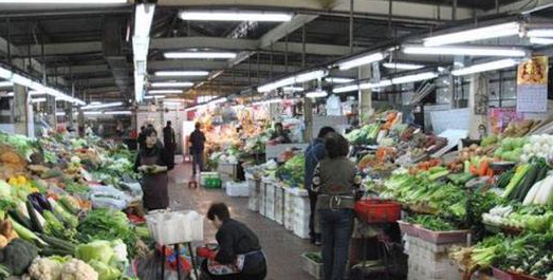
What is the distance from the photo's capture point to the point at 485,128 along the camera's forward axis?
12457 mm

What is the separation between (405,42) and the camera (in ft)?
22.6

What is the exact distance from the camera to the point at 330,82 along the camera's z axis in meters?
19.5

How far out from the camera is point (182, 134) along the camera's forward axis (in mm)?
31728

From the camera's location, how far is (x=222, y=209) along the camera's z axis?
6.03 metres

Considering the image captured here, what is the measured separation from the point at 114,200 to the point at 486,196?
4231mm

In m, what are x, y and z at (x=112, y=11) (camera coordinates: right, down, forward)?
(-2.70, -2.12, 9.04)

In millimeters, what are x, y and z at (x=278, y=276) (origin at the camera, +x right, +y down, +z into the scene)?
(27, 1772, 7086)

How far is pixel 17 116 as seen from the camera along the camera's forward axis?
14.9 m

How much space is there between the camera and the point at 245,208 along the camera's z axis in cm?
1288

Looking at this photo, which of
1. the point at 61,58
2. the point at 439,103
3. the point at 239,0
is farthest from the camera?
the point at 439,103

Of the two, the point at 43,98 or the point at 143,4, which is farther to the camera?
the point at 43,98

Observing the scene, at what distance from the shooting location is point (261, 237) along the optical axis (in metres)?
9.56

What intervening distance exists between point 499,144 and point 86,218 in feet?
18.2

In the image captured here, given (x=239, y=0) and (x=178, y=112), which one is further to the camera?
(x=178, y=112)

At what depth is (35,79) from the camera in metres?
10.9

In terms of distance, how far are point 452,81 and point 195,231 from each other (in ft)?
43.6

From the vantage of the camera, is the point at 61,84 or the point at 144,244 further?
the point at 61,84

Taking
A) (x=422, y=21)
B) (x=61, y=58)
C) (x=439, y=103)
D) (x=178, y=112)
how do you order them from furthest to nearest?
(x=178, y=112) > (x=439, y=103) > (x=61, y=58) > (x=422, y=21)

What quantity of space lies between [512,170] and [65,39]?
11.9 metres

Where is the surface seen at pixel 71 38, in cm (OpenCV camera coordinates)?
(-534, -264, 1426)

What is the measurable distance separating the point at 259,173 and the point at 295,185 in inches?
102

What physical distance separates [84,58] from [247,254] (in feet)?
41.0
